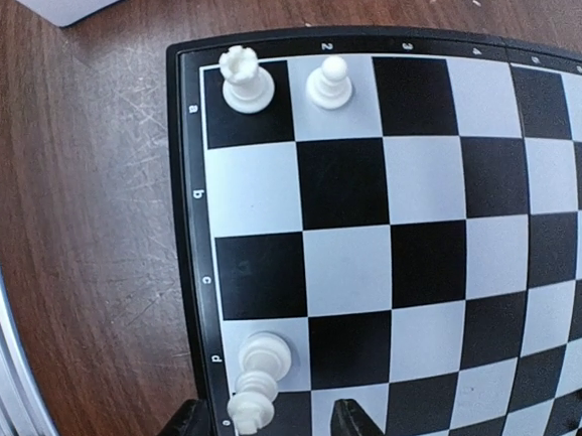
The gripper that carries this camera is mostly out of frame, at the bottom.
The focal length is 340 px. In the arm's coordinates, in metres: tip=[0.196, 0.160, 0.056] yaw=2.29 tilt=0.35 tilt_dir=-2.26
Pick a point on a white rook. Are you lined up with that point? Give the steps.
White rook: pixel (244, 78)
Where the gripper would land: (270, 418)
Offset right in the picture ≈ -0.005 m
Offset up in the picture ≈ 0.099 m
Picture right, in the arm's axes = (cos(yaw), sin(yaw)) = (cos(2.29), sin(2.29)) = (-0.659, 0.752)
Picture up, in the arm's axes = (-sin(yaw), cos(yaw)) = (-0.752, -0.659)
Move = offset right × picture right + offset up × picture up = -0.005 × (-0.659, 0.752) + 0.099 × (-0.752, -0.659) = (-0.071, -0.069) m
New position = tip + move = (0.196, 0.160) + (-0.071, -0.069) = (0.125, 0.091) m
Distance to move = √((-0.071)² + (-0.069)²) = 0.099 m
Lined up (within 0.02 m)? 0.099 ≥ 0.02, so no
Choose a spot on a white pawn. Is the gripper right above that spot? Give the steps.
White pawn: pixel (328, 82)
Where the gripper would land: (270, 418)
Offset right in the picture ≈ 0.020 m
Offset up in the picture ≈ 0.101 m
Picture right, in the arm's axes = (cos(yaw), sin(yaw)) = (cos(2.29), sin(2.29)) = (-0.659, 0.752)
Picture up, in the arm's axes = (-sin(yaw), cos(yaw)) = (-0.752, -0.659)
Move = offset right × picture right + offset up × picture up = 0.020 × (-0.659, 0.752) + 0.101 × (-0.752, -0.659) = (-0.089, -0.052) m
New position = tip + move = (0.196, 0.160) + (-0.089, -0.052) = (0.107, 0.108) m
Distance to move = √((-0.089)² + (-0.052)²) = 0.103 m
Lined up (within 0.02 m)? 0.103 ≥ 0.02, so no
